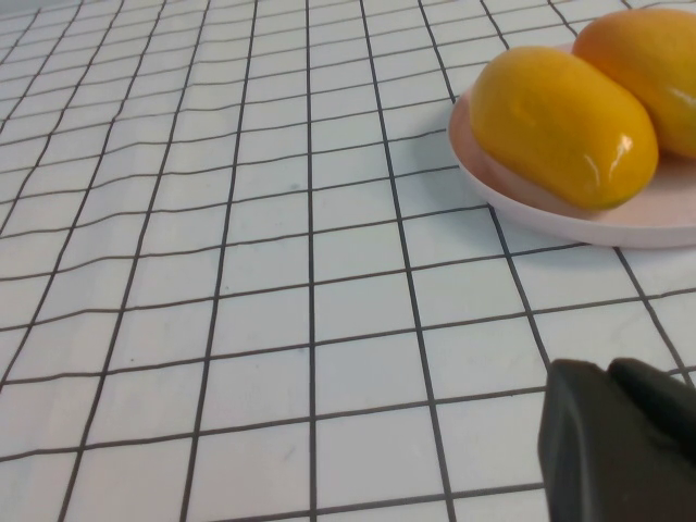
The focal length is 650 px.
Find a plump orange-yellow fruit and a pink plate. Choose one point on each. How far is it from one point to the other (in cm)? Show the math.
Plump orange-yellow fruit: at (549, 116), depth: about 30.1 cm
Pink plate: at (658, 220), depth: about 31.0 cm
Difference in the image plane: about 7.1 cm
Depth difference = 31.0 - 30.1 = 0.9 cm
Straight-line distance = sqrt(difference in the image plane^2 + depth difference^2) = sqrt(7.1^2 + 0.9^2) = 7.2 cm
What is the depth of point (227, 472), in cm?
25.0
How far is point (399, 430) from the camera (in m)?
0.251
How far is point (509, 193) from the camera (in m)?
0.331
